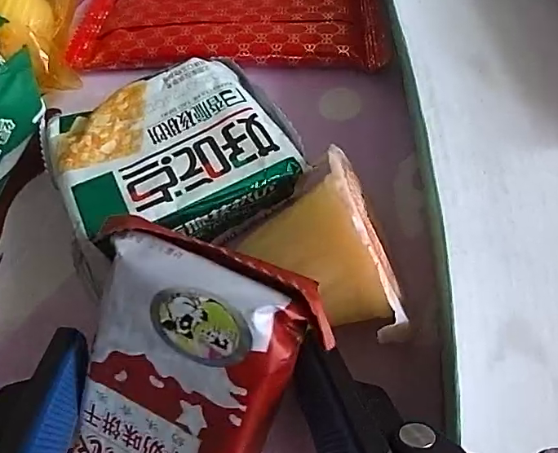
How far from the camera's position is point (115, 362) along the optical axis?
94mm

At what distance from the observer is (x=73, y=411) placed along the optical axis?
93 mm

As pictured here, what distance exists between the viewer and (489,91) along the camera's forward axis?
158 millimetres

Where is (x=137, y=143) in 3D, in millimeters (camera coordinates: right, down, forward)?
(-38, -23, 132)

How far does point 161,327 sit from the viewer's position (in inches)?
3.64

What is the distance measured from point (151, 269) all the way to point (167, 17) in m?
0.122

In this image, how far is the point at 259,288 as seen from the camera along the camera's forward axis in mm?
93

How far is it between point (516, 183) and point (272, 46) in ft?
0.301

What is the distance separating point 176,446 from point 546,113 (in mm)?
153

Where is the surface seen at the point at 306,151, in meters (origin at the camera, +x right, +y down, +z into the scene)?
(0.009, -0.023, 0.155)

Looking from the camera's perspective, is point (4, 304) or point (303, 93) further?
point (303, 93)

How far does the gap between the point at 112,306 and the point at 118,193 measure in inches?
1.56

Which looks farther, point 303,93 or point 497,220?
point 303,93

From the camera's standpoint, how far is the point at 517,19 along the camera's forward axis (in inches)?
6.76

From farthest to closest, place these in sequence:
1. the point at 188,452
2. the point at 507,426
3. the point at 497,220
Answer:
1. the point at 497,220
2. the point at 507,426
3. the point at 188,452

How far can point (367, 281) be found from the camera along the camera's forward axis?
10.6 cm

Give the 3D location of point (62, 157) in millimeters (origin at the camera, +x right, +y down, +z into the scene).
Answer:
(-60, -19, 129)

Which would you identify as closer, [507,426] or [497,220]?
[507,426]

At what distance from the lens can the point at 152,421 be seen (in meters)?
0.094

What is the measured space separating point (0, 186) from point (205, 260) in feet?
0.315

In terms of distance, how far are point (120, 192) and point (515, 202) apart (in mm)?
115

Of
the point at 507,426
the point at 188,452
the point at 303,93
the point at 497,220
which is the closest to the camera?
the point at 188,452

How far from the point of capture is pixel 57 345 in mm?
96
